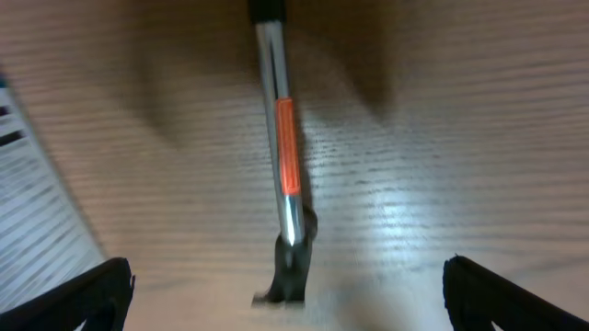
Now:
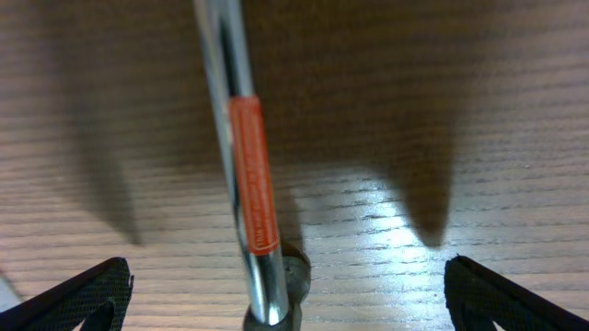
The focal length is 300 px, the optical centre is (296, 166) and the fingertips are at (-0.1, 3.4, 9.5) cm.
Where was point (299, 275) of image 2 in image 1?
[310, 224]
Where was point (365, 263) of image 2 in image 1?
[357, 217]
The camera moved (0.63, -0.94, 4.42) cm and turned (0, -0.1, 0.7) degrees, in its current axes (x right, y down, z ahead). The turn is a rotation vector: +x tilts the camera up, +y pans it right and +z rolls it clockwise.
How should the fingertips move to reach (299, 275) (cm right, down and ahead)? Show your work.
Match in image 1: (310, 224)
Lens distortion: small
With the camera's turn undone = (310, 224) rotated by (0, 0.1, -0.7) degrees = (311, 224)
Parallax in y = 224 - 275 = -51 px
Pixels from centre = 224 - 166 = 58 px
Depth = (focal length * move down - pixels from centre * move ahead) / parallax = (300 * (-0.94) - 58 * 4.42) / (-51) = (-282 - 256.36) / (-51) = -538.36 / (-51) = 10.6 cm
Right of the camera = (x - centre x) * depth / focal length = (299 - 296) * 10.6 / 300 = 0.1 cm
Down from the camera = (y - centre y) * depth / focal length = (275 - 166) * 10.6 / 300 = 3.9 cm
Offset = (right, down, depth) - fingertips = (0.1, 3.9, 10.6) - (-0.1, 3.4, 9.5) = (0.2, 0.5, 1.1) cm
Between the fingers? maybe
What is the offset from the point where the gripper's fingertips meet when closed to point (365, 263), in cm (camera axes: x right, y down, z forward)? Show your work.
Match in image 1: (357, 217)
Lens distortion: small
With the camera's turn undone = (357, 217) rotated by (0, 0.1, -0.7) degrees = (358, 216)
Parallax in y = 216 - 263 = -47 px
Pixels from centre = 216 - 166 = 50 px
Depth = (focal length * move down - pixels from centre * move ahead) / parallax = (300 * (-0.94) - 50 * 4.42) / (-47) = (-282 - 221) / (-47) = -503 / (-47) = 10.7 cm
Right of the camera = (x - centre x) * depth / focal length = (365 - 296) * 10.7 / 300 = 2.5 cm
Down from the camera = (y - centre y) * depth / focal length = (263 - 166) * 10.7 / 300 = 3.5 cm
Offset = (right, down, depth) - fingertips = (2.5, 3.5, 10.7) - (-0.1, 3.4, 9.5) = (2.6, 0.1, 1.2) cm
Between the fingers? maybe
